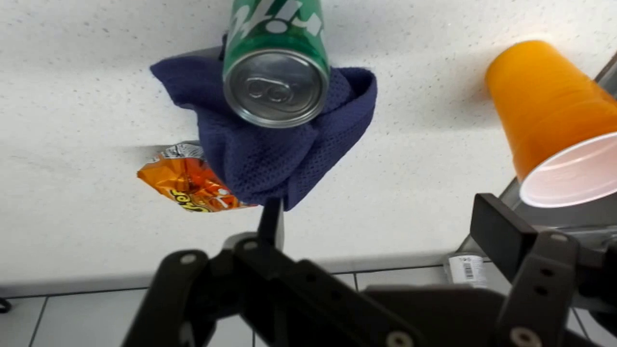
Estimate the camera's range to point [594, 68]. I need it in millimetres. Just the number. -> 324
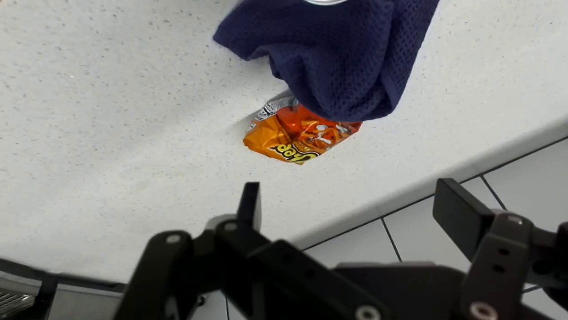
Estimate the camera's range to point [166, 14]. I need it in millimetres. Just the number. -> 251
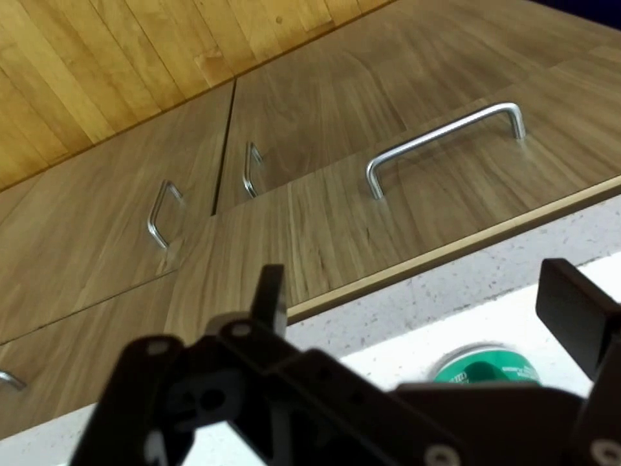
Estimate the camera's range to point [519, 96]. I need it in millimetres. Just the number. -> 368
